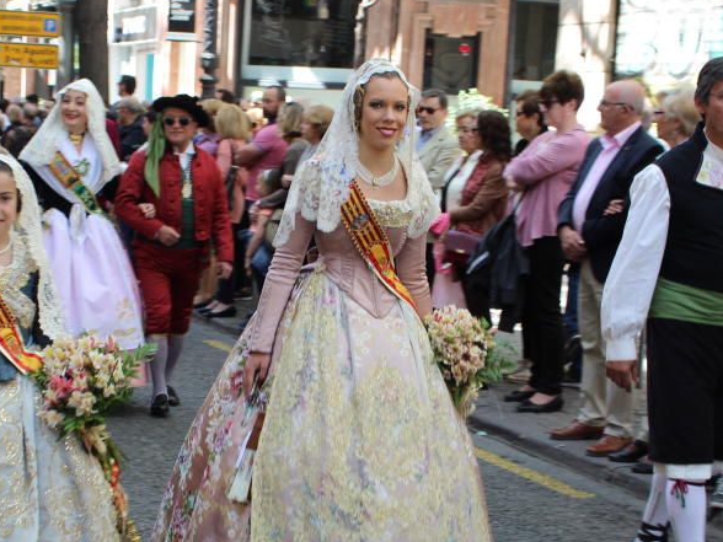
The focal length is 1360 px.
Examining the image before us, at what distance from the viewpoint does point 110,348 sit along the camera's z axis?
454cm

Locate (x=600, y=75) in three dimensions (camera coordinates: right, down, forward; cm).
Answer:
(322, -264, 1881)

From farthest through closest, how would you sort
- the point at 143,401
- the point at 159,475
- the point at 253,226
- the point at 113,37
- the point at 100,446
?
the point at 113,37, the point at 253,226, the point at 143,401, the point at 159,475, the point at 100,446

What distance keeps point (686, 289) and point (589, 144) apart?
11.2 feet

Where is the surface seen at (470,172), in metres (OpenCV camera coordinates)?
(0.77, -0.70, 9.86)

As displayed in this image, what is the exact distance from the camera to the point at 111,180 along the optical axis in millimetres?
9140

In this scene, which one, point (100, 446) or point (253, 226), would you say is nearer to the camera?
point (100, 446)

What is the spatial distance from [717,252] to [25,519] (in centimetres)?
276

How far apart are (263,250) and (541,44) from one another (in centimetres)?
1869

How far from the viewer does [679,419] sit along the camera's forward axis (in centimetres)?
528

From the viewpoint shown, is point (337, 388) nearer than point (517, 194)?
Yes

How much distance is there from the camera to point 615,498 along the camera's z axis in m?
7.21

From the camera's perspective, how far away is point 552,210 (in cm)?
897

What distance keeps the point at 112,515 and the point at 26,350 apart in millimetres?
638

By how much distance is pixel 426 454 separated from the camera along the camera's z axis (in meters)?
4.73

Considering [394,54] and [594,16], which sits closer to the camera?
[594,16]

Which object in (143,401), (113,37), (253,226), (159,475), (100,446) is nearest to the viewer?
(100,446)

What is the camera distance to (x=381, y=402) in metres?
4.72

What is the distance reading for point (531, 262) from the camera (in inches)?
358

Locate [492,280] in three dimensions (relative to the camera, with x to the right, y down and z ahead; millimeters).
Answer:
(875, 68, 9220)

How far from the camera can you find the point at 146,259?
869 cm

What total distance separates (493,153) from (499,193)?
0.96 feet

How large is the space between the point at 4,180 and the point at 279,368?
3.83 feet
